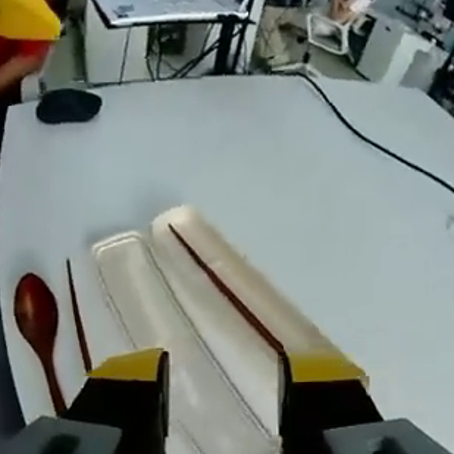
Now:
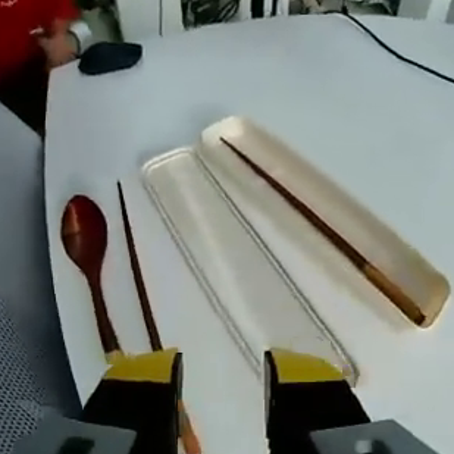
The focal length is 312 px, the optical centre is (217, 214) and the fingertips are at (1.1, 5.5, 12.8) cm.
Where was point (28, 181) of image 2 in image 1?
out of view
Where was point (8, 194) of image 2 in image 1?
out of view
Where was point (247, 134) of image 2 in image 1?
[193, 224]
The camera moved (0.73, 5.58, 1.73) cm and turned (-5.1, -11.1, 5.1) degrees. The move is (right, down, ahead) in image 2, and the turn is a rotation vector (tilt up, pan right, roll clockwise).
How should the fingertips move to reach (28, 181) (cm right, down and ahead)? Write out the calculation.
In image 1: out of view, so can't triangulate
Depth ≈ 27.6 cm
Right of the camera ≈ -19.3 cm
Down from the camera ≈ -3.3 cm
From the fingertips = (right, down, depth) - fingertips = (-19.3, -3.3, 27.6) - (1.1, 5.5, 12.8) = (-20.4, -8.8, 14.8) cm
Between the fingers? no
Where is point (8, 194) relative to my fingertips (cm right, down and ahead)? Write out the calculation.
In image 1: out of view, so can't triangulate
Depth ≈ 24.1 cm
Right of the camera ≈ -19.4 cm
Down from the camera ≈ -1.8 cm
From the fingertips = (right, down, depth) - fingertips = (-19.4, -1.8, 24.1) - (1.1, 5.5, 12.8) = (-20.5, -7.3, 11.3) cm
Between the fingers? no
